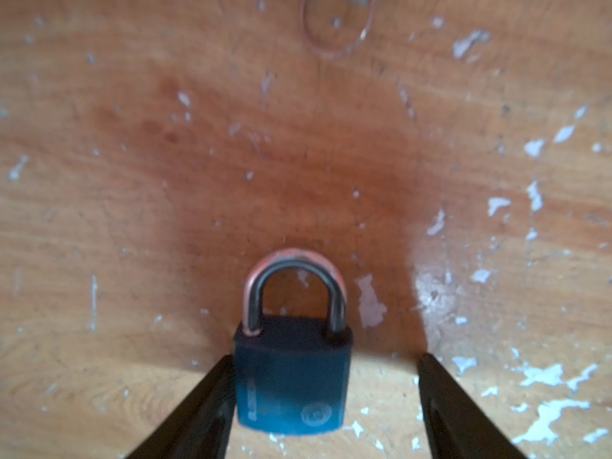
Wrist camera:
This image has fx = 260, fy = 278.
[request] Say the depth of the wooden table at pixel column 113, row 159. [cm] No need to be exact. Just the number.
[reply] 8
[request] How far does the camera sit from the blue padlock at pixel column 290, row 377? [cm] No need to be exact. Just the number.
[reply] 8
[request] is point column 340, row 229 further away than 3.4 centimetres from cam
Yes or no?
[reply] Yes
[request] Where along the depth axis is point column 185, row 243, counting from the camera? [cm] No need to be exact. Just the number.
[reply] 8
[request] What's the spatial distance between the wooden table at pixel column 113, row 159 and the blue padlock at pixel column 290, row 377? [cm] No need to be exact. Just the number.
[reply] 8
[request] Depth to point column 213, row 227, please. [cm] No need to be exact. Just the number.
[reply] 8
[request] I want to know how far point column 446, row 235 is from the camera. [cm] No need to be exact. Just the number.
[reply] 8
[request] Estimate depth: point column 539, row 59. [cm] No need to be exact. Just the number.
[reply] 6
